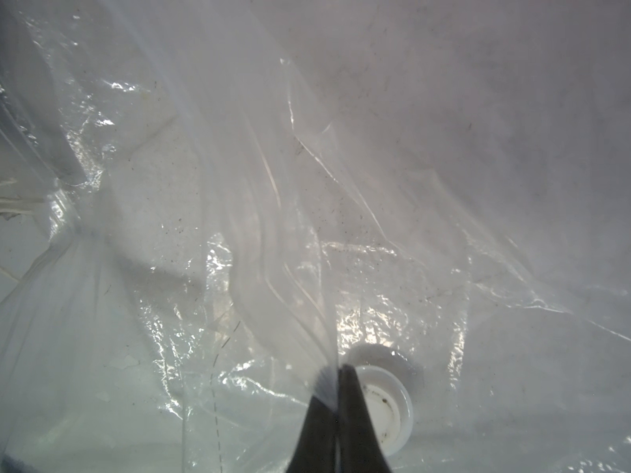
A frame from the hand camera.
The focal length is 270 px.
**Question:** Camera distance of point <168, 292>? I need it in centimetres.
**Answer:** 22.1 cm

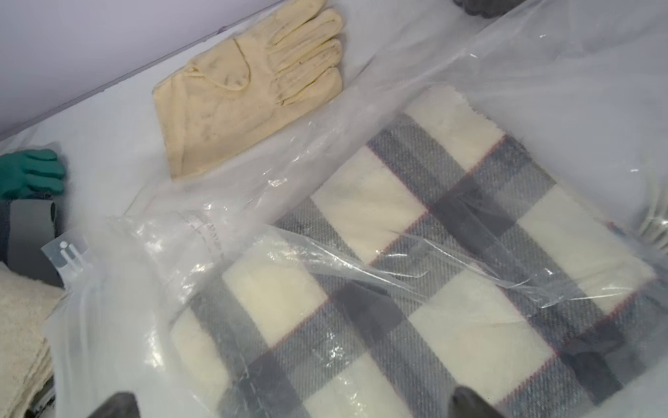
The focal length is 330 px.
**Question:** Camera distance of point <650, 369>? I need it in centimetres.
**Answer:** 28.0 cm

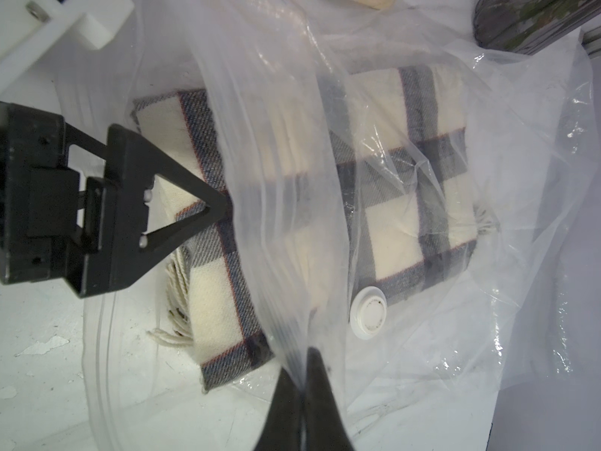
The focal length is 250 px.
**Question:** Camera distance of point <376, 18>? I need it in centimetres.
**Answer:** 29.3 cm

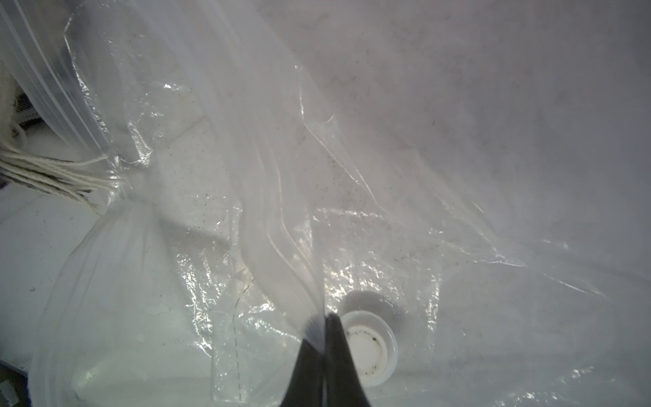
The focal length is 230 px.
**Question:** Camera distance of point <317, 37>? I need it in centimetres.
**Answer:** 17.7 cm

